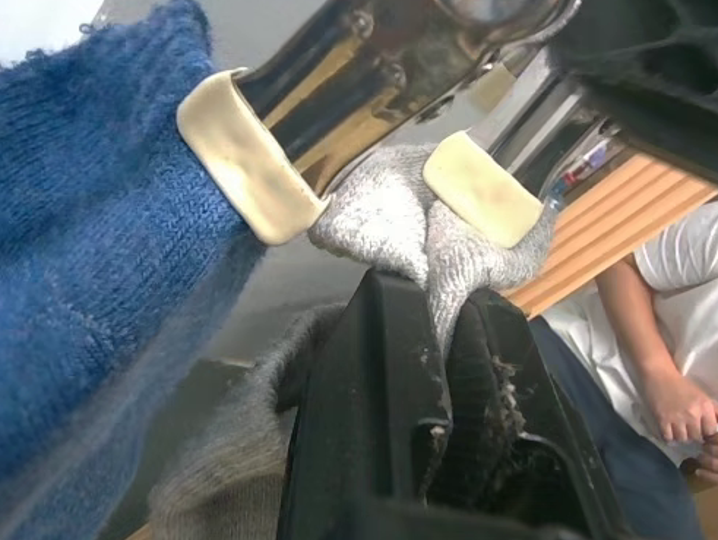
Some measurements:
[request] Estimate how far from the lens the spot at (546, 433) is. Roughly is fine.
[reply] Looks like 0.06 m.
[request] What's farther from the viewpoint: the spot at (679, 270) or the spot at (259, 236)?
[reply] Looks like the spot at (679, 270).
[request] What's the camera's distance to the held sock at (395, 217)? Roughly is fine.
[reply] The held sock at (395, 217) sits about 0.09 m away.
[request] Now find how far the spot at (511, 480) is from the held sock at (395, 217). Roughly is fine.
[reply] Just about 0.04 m.
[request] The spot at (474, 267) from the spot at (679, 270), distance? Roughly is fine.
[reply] Roughly 0.88 m.
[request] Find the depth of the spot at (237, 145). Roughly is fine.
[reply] Estimated at 0.08 m.
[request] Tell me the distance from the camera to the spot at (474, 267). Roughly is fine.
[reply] Roughly 0.09 m from the viewpoint.
